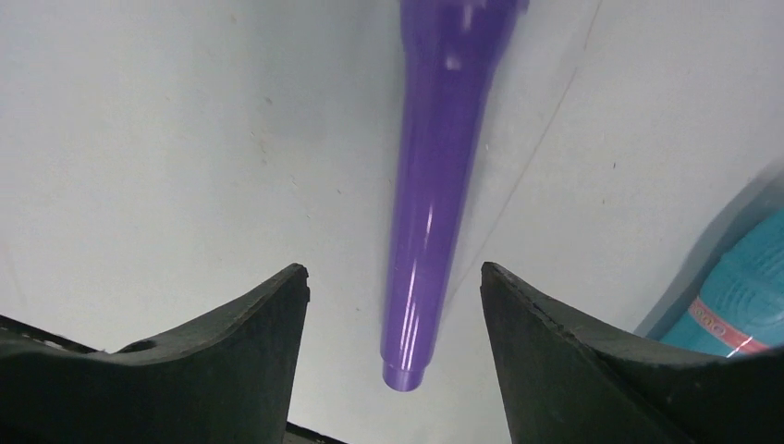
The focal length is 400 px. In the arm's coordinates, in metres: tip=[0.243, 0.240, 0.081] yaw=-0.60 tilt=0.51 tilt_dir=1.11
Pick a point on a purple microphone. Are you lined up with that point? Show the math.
Purple microphone: at (456, 31)
Going straight down, the gripper lands at: (403, 217)
Gap right in the image ~ 0.022 m
Gap up in the image ~ 0.084 m
Image right, in the arm's axes = (cos(yaw), sin(yaw)) = (cos(-0.60), sin(-0.60)) = (0.825, -0.565)
Image up, in the arm's axes = (-sin(yaw), cos(yaw)) = (0.565, 0.825)
Move = gap right * image right + gap up * image up = 0.022 * (0.825, -0.565) + 0.084 * (0.565, 0.825) = (0.066, 0.057) m
Goal = tip + move = (0.243, 0.240) + (0.066, 0.057) = (0.309, 0.297) m
Distance to move = sqrt(0.066**2 + 0.057**2) = 0.087 m
Lined up (within 0.02 m)? 0.087 >= 0.02, so no
